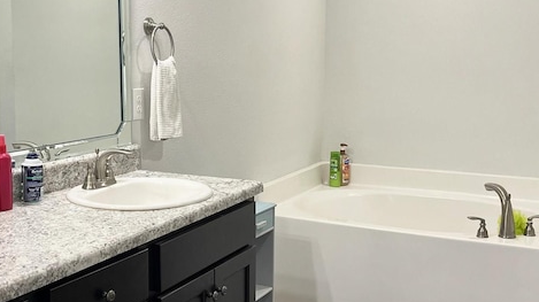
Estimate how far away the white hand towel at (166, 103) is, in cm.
276.4
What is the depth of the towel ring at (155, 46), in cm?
278.9
